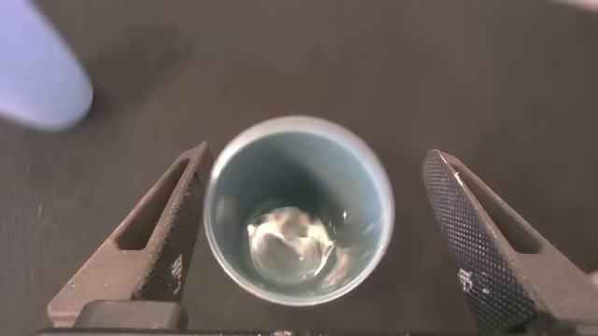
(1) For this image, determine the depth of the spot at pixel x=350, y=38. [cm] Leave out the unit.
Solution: 27.1
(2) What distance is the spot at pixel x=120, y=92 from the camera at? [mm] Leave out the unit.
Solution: 256
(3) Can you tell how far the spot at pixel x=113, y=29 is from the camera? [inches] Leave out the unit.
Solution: 11.1
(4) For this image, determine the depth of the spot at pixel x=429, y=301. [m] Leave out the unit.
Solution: 0.200
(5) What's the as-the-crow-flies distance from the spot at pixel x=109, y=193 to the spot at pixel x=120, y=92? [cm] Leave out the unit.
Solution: 9.0
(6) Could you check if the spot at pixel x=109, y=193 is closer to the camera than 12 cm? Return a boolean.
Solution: False
